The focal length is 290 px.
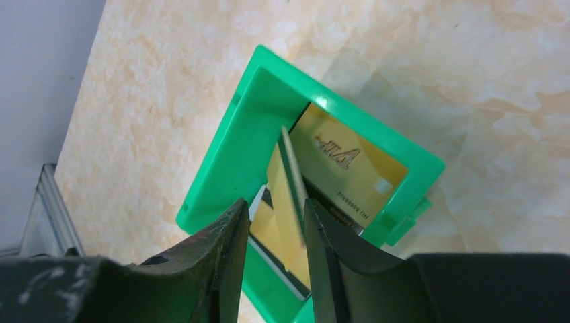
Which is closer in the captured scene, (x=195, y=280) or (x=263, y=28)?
(x=195, y=280)

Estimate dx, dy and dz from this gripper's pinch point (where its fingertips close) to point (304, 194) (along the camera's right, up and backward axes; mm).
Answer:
(16, 1, -36)

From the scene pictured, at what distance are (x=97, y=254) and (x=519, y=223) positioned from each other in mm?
559

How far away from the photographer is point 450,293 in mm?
31

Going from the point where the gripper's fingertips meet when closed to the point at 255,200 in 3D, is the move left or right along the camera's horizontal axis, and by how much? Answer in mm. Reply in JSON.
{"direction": "left", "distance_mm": 22}

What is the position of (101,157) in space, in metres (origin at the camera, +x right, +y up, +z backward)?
(-0.293, 0.010, -0.461)

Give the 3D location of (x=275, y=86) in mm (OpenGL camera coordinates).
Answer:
(-6, 49, -184)

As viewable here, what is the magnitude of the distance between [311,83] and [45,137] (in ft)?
2.134

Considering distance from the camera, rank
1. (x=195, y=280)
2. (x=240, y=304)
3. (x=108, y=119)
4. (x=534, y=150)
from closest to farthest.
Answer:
(x=195, y=280), (x=534, y=150), (x=240, y=304), (x=108, y=119)

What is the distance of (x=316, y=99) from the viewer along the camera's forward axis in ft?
0.487

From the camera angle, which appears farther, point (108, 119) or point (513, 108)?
point (108, 119)

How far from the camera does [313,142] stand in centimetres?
20.6

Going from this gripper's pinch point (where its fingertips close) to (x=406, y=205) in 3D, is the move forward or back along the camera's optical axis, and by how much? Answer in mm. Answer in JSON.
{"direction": "back", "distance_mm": 24}

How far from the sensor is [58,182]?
1.885 feet

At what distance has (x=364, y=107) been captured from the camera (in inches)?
8.37

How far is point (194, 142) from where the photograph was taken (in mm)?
326

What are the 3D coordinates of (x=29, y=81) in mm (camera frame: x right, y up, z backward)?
(-439, 140, -493)

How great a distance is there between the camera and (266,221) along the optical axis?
245 mm

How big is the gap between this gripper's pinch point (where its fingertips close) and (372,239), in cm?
4.9

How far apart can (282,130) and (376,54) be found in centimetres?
8.6

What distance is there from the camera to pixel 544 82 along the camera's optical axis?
0.156m

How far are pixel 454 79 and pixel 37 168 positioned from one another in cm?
76.2

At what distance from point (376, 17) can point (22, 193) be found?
77.8cm

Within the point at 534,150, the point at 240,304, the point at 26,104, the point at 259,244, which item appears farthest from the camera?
the point at 26,104

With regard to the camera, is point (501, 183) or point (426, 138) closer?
point (501, 183)

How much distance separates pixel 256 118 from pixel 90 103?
42.9 cm

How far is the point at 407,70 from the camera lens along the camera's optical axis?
0.641ft
